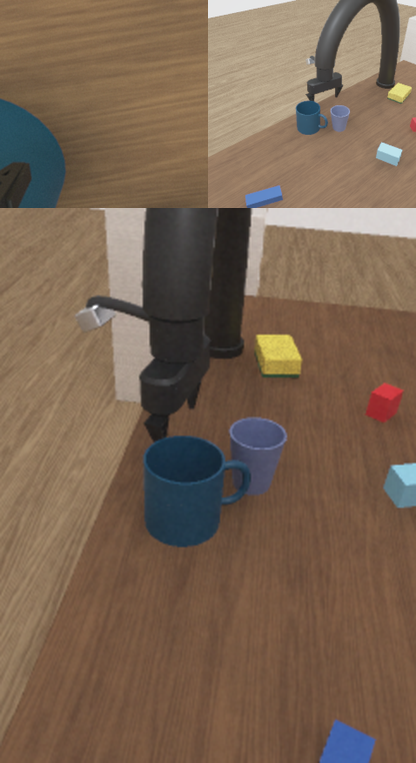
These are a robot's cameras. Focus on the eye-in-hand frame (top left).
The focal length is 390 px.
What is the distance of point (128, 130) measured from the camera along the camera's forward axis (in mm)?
219

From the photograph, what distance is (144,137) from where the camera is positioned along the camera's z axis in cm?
22.0

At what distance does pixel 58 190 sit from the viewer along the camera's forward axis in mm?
222

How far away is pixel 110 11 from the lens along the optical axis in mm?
187

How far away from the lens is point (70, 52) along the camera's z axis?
0.658ft
